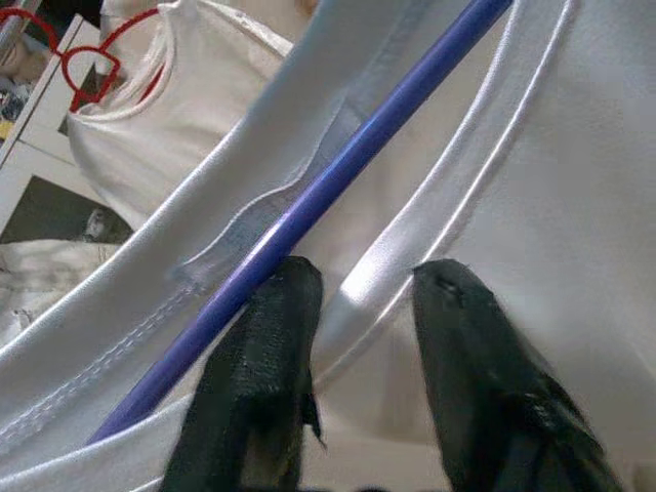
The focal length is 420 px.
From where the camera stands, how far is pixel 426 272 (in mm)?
91

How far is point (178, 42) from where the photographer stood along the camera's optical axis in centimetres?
53.0

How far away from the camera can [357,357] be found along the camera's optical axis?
10.9 cm

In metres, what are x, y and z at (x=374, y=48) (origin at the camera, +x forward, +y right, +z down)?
(0.114, 0.012, -0.054)

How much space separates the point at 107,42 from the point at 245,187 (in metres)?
0.535

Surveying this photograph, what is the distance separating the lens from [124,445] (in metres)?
0.096

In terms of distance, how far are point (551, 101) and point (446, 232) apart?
0.045m

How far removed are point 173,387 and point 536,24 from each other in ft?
0.410

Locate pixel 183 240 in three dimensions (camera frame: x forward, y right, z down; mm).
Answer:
(115, -41, -1)

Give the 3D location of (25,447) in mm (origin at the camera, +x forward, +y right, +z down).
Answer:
(116, -85, 57)

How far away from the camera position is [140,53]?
1.825ft

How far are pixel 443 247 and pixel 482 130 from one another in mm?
30

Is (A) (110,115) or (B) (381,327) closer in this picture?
(B) (381,327)

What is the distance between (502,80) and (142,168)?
61.5cm

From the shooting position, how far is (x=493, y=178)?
0.110 meters

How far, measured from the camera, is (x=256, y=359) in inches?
2.56

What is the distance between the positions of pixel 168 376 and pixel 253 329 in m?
0.036

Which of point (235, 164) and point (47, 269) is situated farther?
point (47, 269)

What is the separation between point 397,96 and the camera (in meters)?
0.093

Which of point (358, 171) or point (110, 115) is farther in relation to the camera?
point (110, 115)

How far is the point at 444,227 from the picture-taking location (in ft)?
0.337
